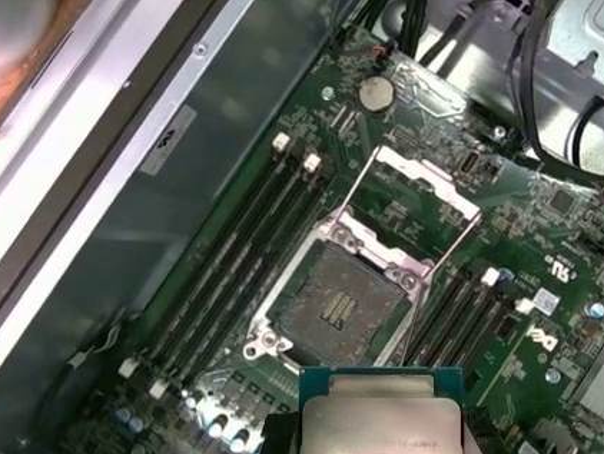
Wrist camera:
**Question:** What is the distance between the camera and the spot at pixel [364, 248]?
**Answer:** around 12.4 inches

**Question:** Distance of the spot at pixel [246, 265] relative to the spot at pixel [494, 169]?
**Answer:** around 5.9 inches

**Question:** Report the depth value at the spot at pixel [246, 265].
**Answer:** around 12.7 inches

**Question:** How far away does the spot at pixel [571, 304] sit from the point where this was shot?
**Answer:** around 12.2 inches

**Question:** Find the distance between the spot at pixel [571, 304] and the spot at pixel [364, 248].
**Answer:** around 4.8 inches

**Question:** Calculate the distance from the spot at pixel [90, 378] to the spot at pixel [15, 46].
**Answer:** around 7.7 inches

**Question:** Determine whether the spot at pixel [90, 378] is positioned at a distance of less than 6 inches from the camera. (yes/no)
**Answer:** no

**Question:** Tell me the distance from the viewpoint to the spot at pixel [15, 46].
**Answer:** around 13.4 inches

